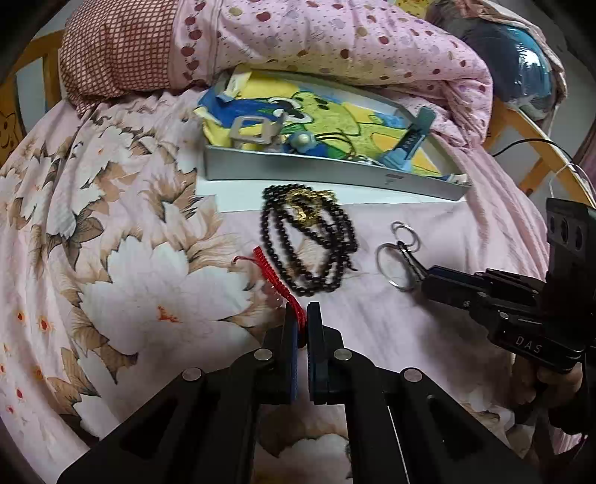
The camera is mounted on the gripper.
Prompt: How far off is point 200,313 from whoever took this picture (cm)?
Response: 12.1 cm.

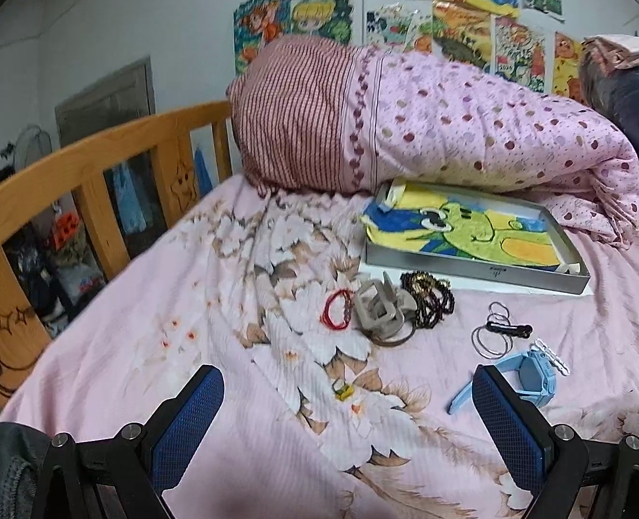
Prompt: How far off is point 267,150 from whoever took this picture (cm)?
Response: 56.2 cm.

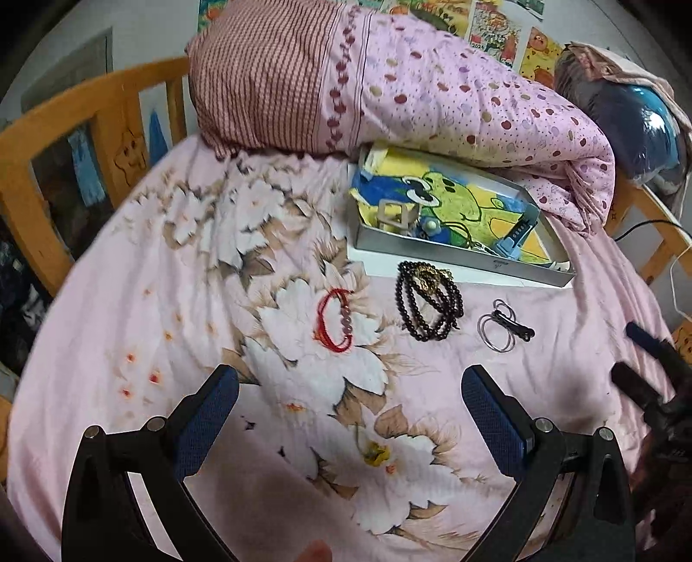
Prompt: How far off is point 460,144 from whoever took this picture (cm)?
Response: 37.1 cm.

